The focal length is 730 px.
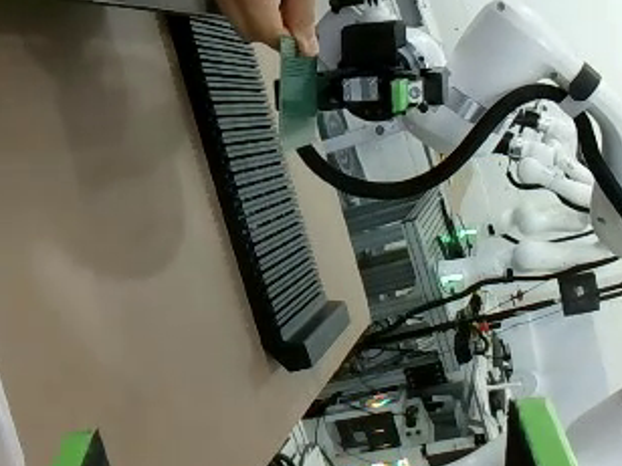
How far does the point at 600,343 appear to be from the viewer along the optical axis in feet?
8.428

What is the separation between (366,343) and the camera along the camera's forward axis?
2806 mm

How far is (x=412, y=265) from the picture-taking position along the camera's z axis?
2.793m

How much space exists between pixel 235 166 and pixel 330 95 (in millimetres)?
175

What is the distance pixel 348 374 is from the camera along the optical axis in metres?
2.954

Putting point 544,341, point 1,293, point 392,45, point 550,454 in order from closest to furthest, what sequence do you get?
point 550,454
point 1,293
point 392,45
point 544,341

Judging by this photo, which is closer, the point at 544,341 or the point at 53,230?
the point at 53,230

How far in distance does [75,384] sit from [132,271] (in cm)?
12.8

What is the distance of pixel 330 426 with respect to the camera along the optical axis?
3.005 meters

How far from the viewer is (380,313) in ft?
9.096

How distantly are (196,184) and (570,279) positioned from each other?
202.0 cm

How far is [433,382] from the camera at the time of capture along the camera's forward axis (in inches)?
111.86

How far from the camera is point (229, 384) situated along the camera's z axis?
2.280 feet

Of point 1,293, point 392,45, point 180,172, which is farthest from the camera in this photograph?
point 180,172

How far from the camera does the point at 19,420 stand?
419 mm

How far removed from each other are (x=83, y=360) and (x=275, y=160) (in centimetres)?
46.1

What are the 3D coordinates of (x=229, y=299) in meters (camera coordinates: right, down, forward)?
(-0.083, 0.068, 0.739)

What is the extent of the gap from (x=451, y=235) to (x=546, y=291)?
450 millimetres

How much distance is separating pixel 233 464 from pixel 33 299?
11.32 inches

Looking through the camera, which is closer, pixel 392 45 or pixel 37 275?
pixel 37 275

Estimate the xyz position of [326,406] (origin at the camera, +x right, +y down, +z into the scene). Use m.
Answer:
(0.065, 0.723, 2.991)

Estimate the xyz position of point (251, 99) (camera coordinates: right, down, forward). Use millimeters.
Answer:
(-72, -161, 872)

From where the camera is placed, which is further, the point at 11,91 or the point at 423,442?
the point at 423,442
